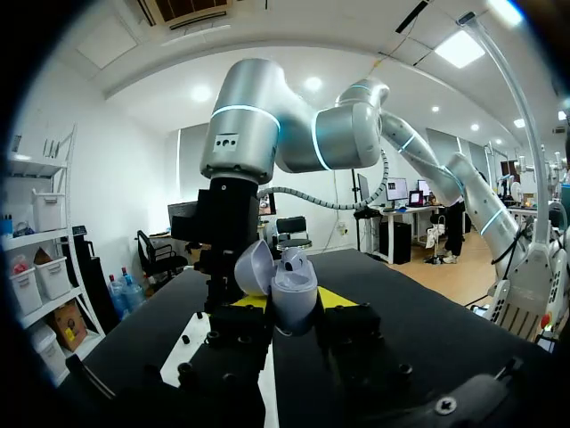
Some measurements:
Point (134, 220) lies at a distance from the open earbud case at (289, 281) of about 9.0 feet.
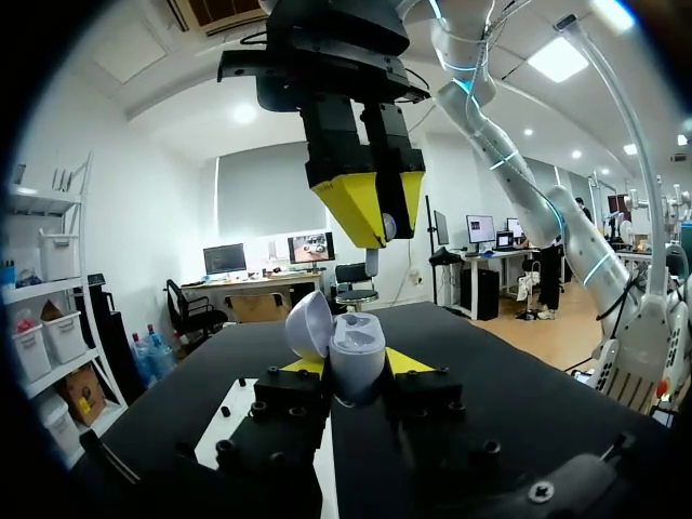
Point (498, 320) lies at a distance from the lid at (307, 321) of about 8.5 feet.
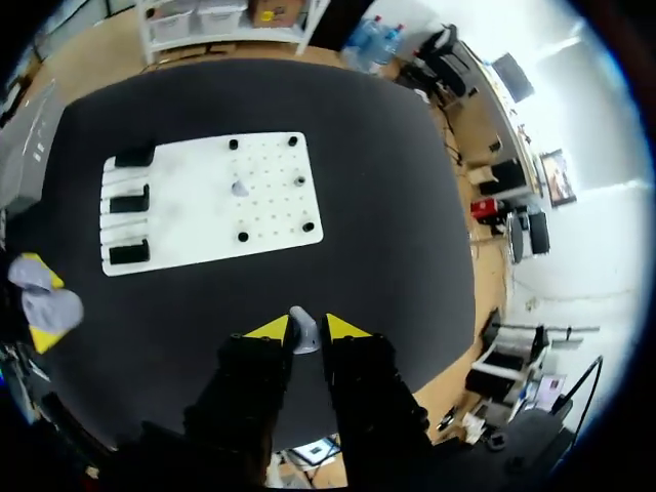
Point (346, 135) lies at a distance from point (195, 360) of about 1.3 feet.
